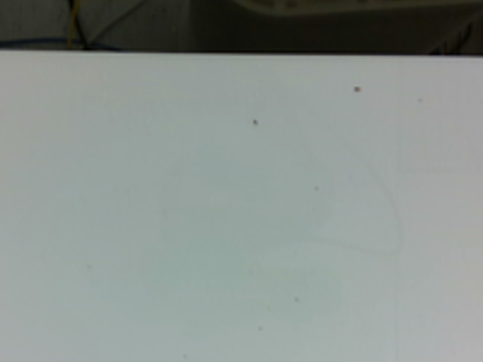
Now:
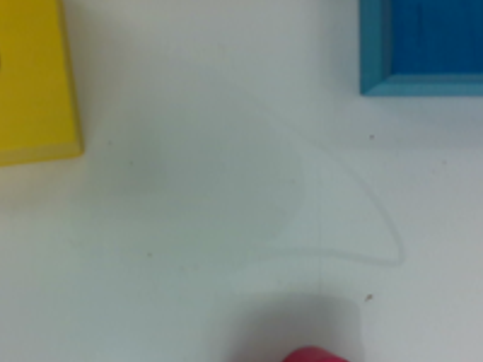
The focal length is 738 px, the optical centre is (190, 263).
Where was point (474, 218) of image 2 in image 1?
out of view
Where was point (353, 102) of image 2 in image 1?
out of view
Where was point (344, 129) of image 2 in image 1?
out of view
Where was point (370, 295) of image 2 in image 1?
out of view
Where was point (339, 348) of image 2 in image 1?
out of view
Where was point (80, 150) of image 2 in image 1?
out of view
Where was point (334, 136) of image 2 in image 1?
out of view
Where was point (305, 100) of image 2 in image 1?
out of view
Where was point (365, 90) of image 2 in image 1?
out of view
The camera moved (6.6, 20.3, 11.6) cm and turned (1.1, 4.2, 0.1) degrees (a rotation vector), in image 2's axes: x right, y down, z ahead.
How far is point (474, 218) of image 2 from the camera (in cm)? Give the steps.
Same point in image 1: out of view, so can't triangulate
Depth by eye ≈ 23.5 cm
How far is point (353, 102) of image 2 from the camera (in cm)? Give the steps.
Same point in image 1: out of view, so can't triangulate
Depth by eye ≈ 23.2 cm
